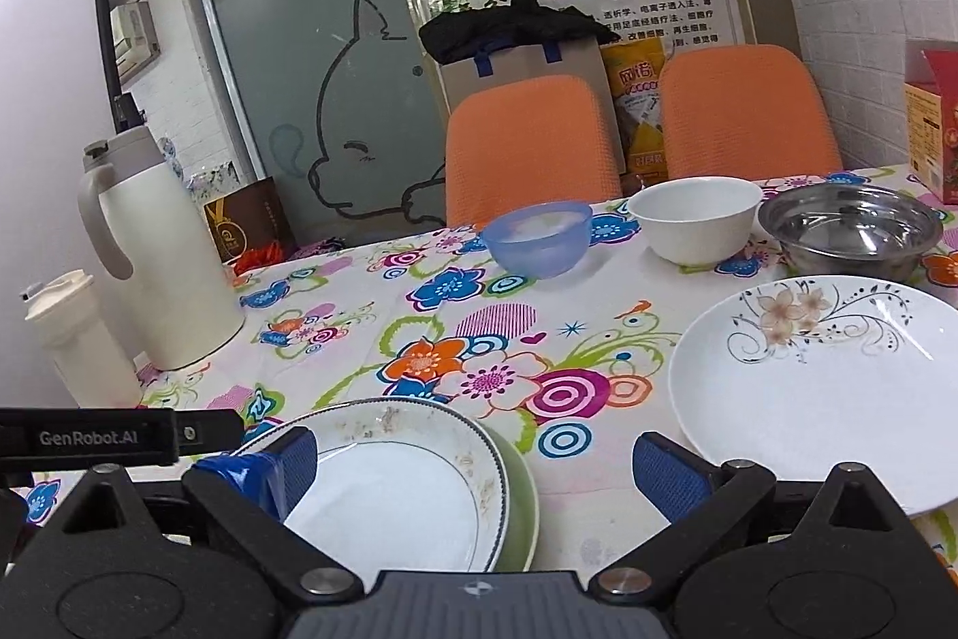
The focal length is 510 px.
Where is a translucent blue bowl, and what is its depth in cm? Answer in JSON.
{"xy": [531, 249], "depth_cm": 40.4}
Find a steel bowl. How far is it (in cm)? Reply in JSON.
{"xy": [829, 227], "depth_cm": 31.9}
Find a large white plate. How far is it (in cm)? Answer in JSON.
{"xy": [803, 375], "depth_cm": 22.8}
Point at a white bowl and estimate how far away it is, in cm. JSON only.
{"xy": [716, 225], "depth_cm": 33.4}
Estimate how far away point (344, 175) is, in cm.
169.3
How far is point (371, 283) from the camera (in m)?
0.54
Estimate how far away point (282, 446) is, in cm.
11.7
